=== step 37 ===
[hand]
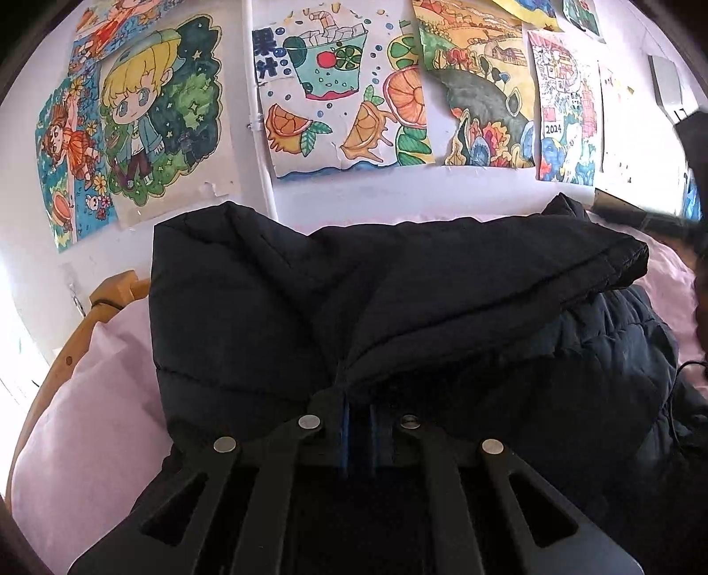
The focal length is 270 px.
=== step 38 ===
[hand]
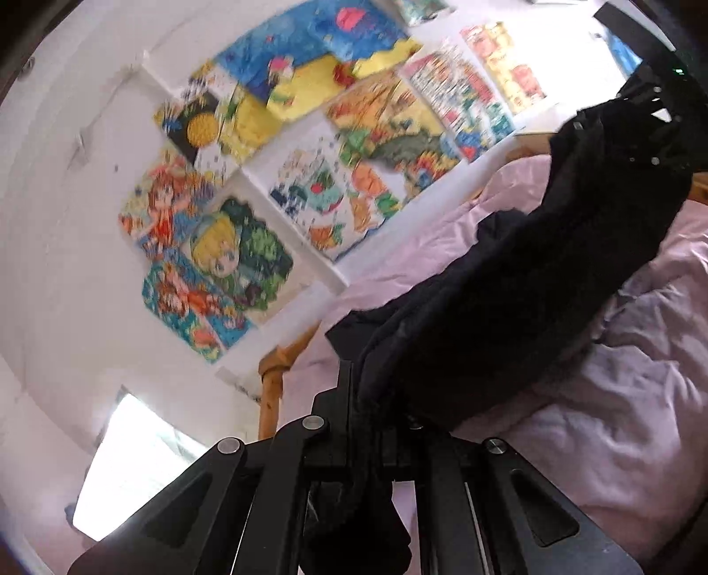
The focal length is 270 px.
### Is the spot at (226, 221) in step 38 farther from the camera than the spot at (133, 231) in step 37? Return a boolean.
True

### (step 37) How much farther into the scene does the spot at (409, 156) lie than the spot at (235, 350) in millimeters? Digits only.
246

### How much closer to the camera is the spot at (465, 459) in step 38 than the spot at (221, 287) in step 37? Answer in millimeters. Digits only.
93

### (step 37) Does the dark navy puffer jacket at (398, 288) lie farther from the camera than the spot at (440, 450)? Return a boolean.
True

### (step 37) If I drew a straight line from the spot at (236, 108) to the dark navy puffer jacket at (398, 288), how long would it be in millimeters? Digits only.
368

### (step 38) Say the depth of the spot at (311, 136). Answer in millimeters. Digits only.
609

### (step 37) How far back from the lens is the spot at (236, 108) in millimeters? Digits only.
293

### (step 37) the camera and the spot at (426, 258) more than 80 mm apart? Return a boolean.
True

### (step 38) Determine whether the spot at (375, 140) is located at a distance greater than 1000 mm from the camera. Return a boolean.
False

